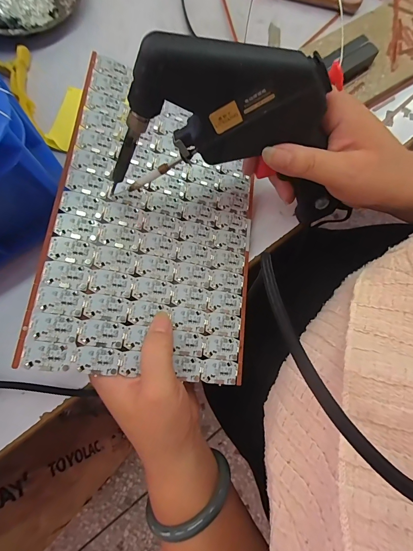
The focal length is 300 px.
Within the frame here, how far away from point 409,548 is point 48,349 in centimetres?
19.8

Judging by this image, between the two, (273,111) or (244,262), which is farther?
(244,262)

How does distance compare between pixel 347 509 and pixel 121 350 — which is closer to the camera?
pixel 347 509

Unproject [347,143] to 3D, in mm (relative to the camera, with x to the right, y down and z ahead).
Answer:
(94, -88, 199)

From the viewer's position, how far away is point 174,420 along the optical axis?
0.645 feet

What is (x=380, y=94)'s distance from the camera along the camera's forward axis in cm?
31.0

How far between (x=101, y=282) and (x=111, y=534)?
106.5cm

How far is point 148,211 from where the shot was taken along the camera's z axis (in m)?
0.238

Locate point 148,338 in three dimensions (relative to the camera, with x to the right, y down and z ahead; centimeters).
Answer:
(-3.9, 4.3, 20.3)

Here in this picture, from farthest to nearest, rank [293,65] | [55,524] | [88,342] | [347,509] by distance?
[55,524] → [88,342] → [293,65] → [347,509]

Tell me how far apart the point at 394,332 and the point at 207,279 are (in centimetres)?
13.4

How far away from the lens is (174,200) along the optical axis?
248 mm

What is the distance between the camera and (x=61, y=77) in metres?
0.317

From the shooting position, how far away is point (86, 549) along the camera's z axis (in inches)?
35.35

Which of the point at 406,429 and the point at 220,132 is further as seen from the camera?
the point at 220,132

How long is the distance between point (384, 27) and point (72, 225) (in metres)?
0.395

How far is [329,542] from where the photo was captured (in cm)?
12.1

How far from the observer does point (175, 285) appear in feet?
0.764

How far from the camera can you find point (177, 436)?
203mm

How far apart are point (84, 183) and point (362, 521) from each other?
247 mm

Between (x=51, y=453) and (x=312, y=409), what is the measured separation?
688 millimetres

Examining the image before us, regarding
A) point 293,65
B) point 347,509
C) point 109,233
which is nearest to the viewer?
point 347,509

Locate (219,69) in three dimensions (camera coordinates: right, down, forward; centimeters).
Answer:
(0.7, -10.8, 15.7)
